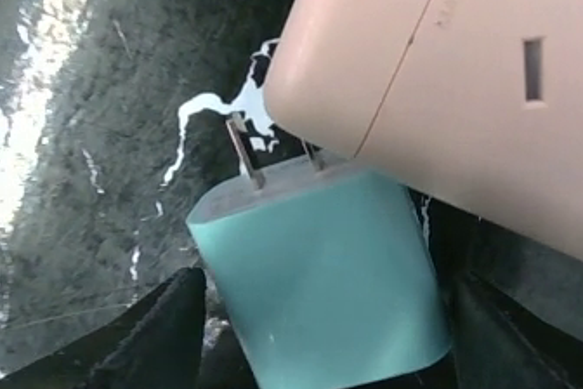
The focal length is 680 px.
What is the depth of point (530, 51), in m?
0.079
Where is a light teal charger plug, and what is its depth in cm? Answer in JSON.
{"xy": [313, 247], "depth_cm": 12.6}
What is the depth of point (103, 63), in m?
0.144
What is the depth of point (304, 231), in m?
0.125
